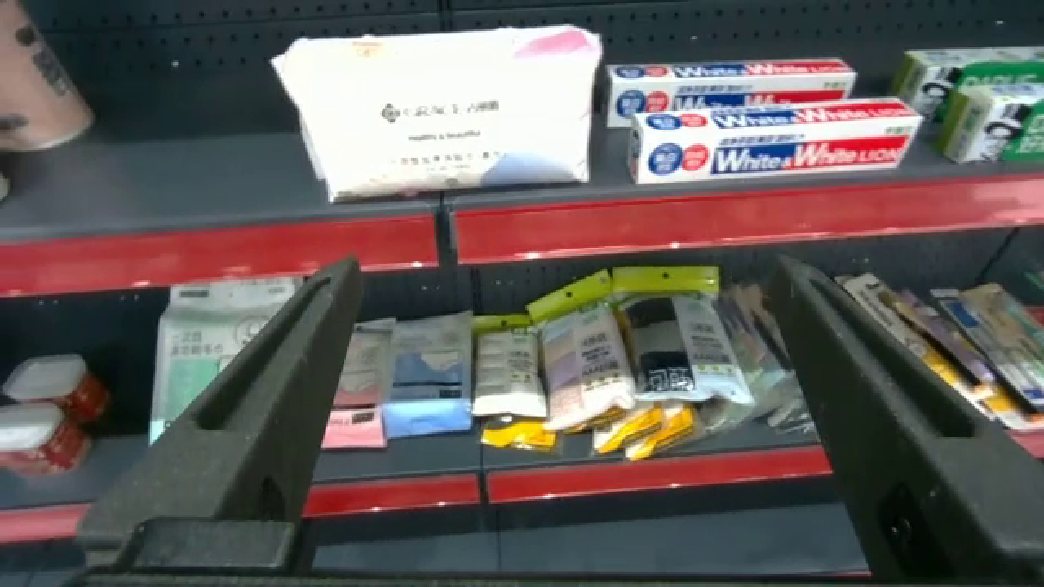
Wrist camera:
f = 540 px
**Along its longest axis, how long is the white tissue pack, in cm?**
20.1cm

**Tell me how wide the white tissue pack is. I need it in cm.**
11.4cm

**Camera-to-white tissue pack range, in cm?**
36.5cm

